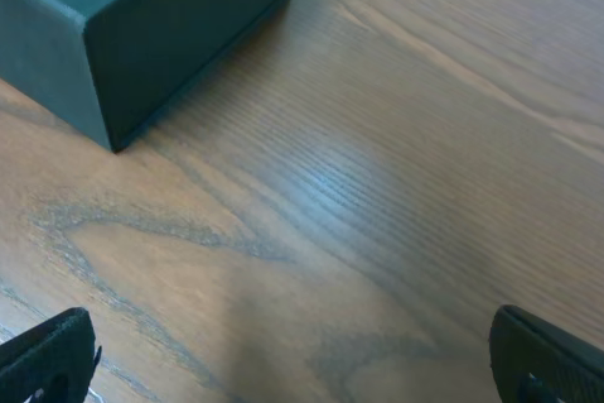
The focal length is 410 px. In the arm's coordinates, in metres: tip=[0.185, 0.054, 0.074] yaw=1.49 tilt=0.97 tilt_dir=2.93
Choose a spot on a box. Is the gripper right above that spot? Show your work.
Box: at (97, 34)
Where the gripper would land: (245, 377)
Error right in the image ≈ -0.067 m
Error up in the image ≈ 0.102 m
Image right, in the arm's axes = (cos(yaw), sin(yaw)) = (cos(1.49), sin(1.49)) = (0.081, 0.997)
Image up, in the arm's axes = (-sin(yaw), cos(yaw)) = (-0.997, 0.081)
Move = error right × image right + error up × image up = -0.067 × (0.081, 0.997) + 0.102 × (-0.997, 0.081) = (-0.107, -0.059) m
Goal = tip + move = (0.185, 0.054) + (-0.107, -0.059) = (0.078, -0.005) m
Distance to move = √((-0.107)² + (-0.059)²) = 0.122 m
Lined up (within 0.02 m)? 0.122 ≥ 0.02, so no
